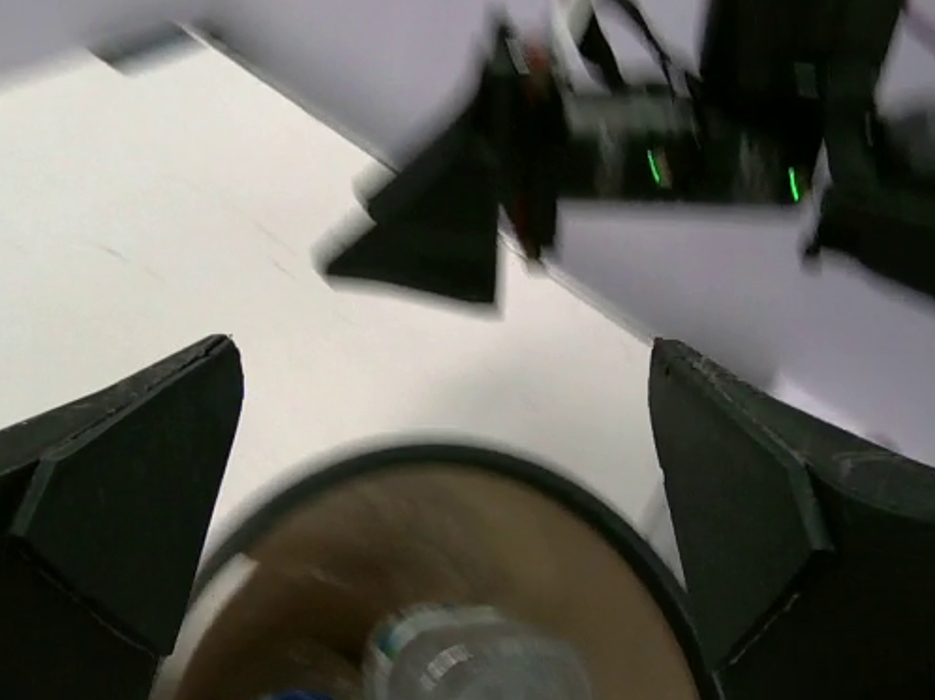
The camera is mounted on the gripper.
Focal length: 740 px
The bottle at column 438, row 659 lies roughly 160 mm from the fingertips.
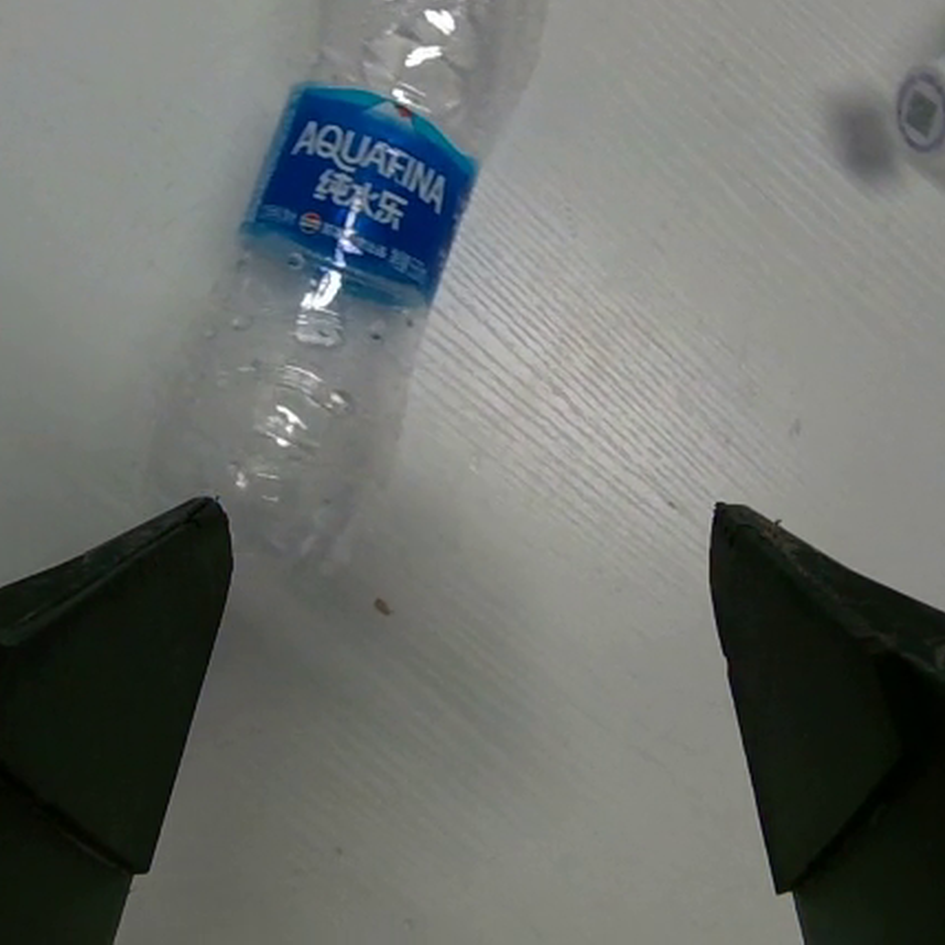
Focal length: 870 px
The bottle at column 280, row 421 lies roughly 92 mm from the fingertips.
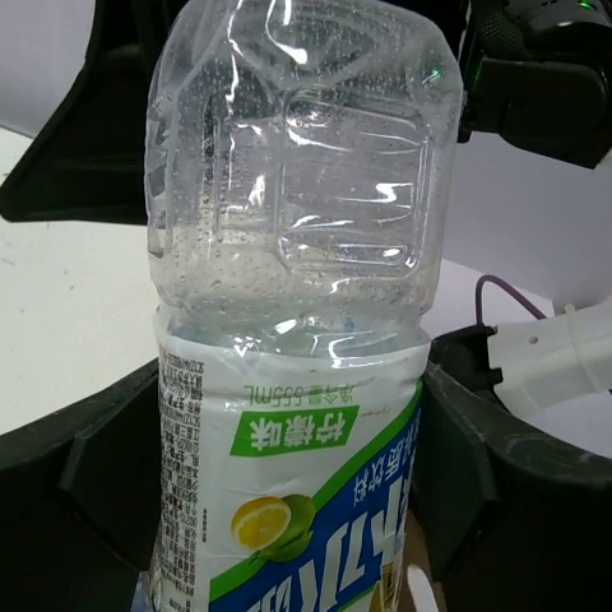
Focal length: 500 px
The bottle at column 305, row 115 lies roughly 73 mm from the fingertips.
